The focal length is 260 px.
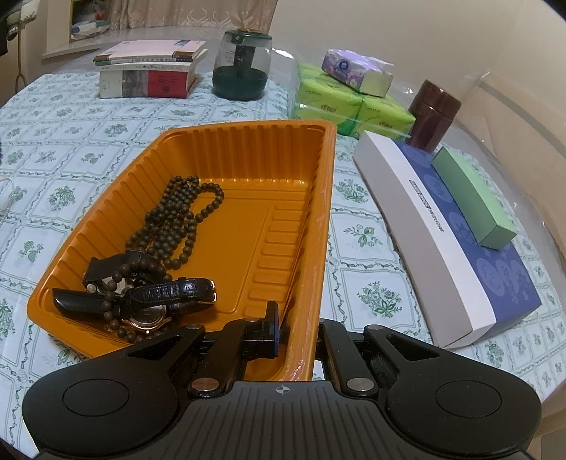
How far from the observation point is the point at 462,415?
0.127 ft

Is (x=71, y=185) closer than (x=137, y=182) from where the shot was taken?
No

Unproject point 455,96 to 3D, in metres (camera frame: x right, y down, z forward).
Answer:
(1.045, -0.903, 1.153)

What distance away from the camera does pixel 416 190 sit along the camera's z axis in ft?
1.058

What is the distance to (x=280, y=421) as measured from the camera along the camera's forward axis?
4.5cm

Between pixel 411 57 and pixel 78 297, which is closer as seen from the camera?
pixel 78 297

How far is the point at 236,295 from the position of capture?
0.644 feet

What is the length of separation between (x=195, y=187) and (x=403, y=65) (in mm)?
1408

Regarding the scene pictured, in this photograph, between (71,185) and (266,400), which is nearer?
(266,400)

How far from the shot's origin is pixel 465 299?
217mm

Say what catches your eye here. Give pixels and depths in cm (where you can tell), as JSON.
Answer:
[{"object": "orange tray", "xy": [247, 170], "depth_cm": 29.0}, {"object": "white-and-blue box", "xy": [446, 226], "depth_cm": 29.1}, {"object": "brown canister", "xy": [433, 113], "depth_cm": 48.4}, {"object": "long dark bead necklace", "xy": [177, 219]}, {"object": "dark green glass jar", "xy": [242, 65]}, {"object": "small green box", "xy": [470, 198], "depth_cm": 32.0}]

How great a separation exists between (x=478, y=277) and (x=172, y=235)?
340 mm

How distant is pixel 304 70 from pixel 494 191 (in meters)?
0.678

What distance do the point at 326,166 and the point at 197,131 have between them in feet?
0.575

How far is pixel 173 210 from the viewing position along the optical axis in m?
0.250

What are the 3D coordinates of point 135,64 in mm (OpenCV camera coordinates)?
(-300, -368, 379)

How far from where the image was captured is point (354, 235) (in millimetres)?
315

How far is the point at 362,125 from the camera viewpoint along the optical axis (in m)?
0.481
